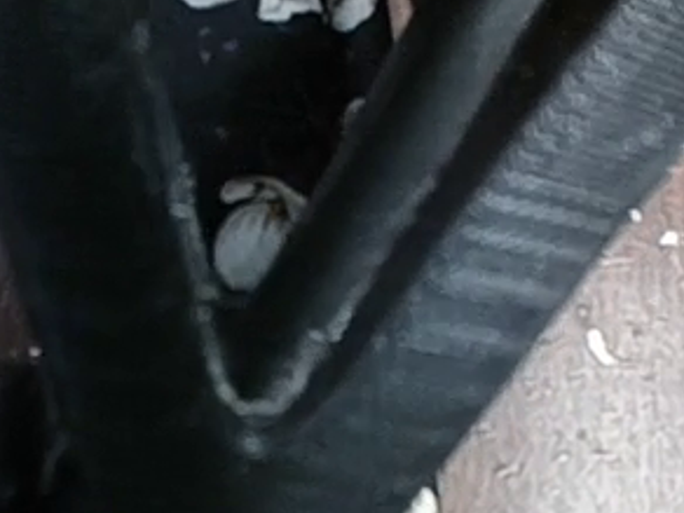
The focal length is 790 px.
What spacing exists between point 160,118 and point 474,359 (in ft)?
0.075

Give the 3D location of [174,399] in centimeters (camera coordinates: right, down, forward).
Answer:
(-1.0, 0.8, 4.5)

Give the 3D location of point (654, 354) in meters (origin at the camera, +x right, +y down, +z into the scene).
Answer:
(0.049, 0.014, 0.116)

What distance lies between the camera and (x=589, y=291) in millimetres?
120

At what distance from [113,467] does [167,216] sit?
1.7 centimetres

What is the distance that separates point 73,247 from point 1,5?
0.014 m

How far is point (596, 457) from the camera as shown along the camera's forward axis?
108mm

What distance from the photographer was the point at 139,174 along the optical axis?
4.0 cm

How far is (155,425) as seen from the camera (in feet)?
0.149

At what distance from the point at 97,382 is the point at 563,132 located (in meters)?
0.030

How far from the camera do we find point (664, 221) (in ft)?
0.417

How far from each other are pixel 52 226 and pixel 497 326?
26 mm

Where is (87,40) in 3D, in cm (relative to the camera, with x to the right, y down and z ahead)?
(-1.2, -1.1, 3.7)

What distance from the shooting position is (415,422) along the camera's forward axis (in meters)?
0.048

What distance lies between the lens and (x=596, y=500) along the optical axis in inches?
4.15

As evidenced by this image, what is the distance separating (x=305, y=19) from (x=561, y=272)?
0.302 ft

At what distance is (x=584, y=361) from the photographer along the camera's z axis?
115mm

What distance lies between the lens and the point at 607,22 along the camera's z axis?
4.1 centimetres
